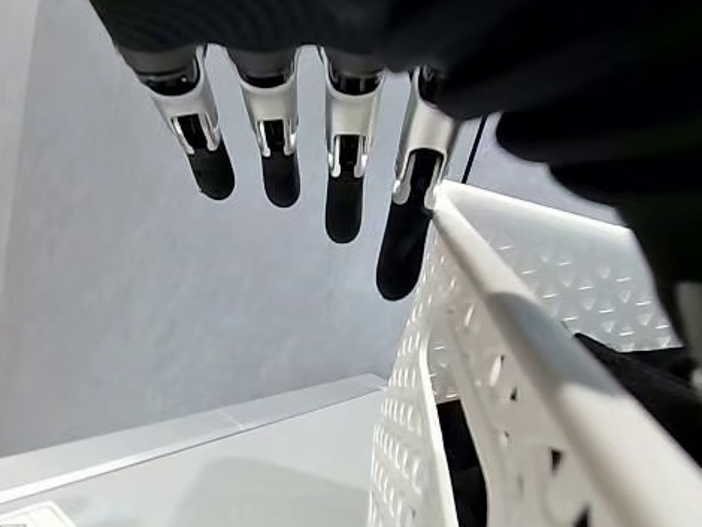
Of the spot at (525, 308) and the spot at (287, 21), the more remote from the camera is the spot at (525, 308).
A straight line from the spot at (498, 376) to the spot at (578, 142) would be 39mm long.
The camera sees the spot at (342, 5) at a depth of 59mm.
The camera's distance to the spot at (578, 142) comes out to 65mm.
